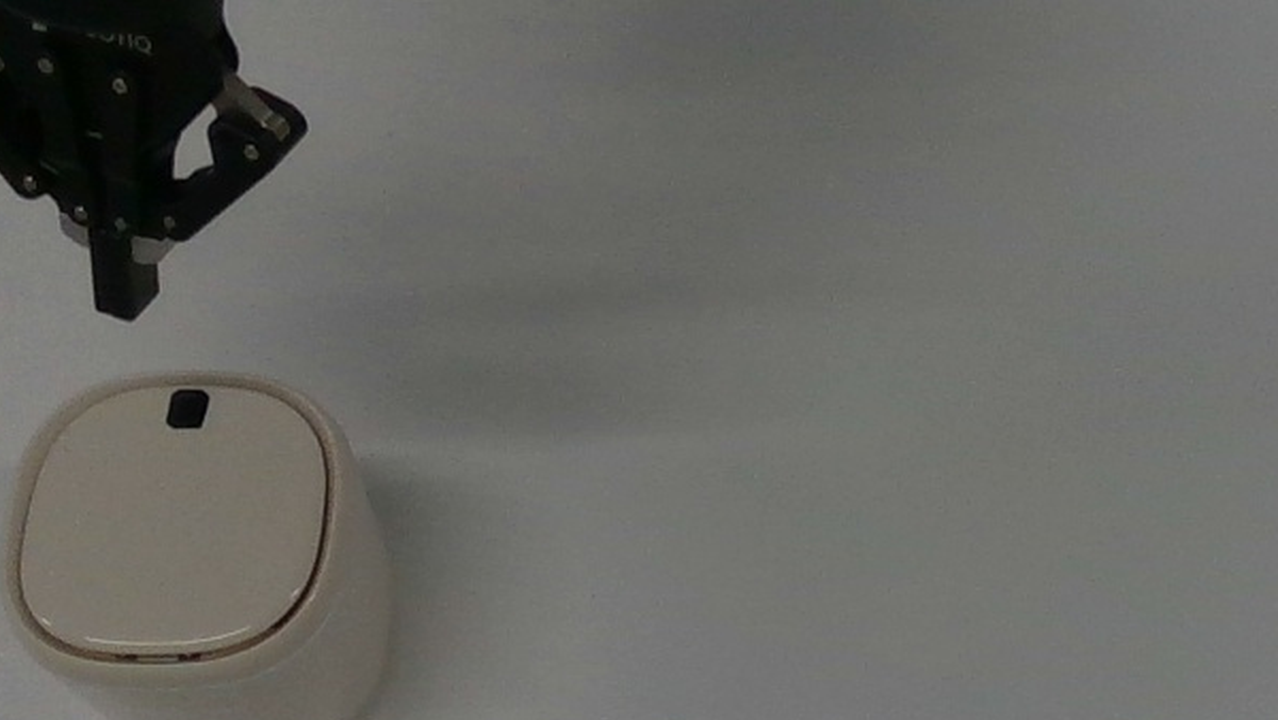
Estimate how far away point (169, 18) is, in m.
0.584
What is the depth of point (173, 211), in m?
0.640
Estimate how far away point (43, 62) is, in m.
0.605
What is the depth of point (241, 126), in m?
0.622
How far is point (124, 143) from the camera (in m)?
0.621
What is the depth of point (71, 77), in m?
0.615
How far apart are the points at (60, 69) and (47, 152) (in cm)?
3.4
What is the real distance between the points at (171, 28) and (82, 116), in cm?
6.1
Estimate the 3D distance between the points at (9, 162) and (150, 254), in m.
0.054
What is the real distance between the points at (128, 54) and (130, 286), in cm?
9.5
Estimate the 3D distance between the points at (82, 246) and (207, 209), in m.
0.061
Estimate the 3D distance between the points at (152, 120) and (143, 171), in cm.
2.0
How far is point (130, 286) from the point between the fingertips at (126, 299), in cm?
1.8
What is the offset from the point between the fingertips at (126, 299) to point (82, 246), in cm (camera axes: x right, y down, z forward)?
-0.8, -1.7, -2.0
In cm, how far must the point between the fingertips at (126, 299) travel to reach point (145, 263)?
2.8
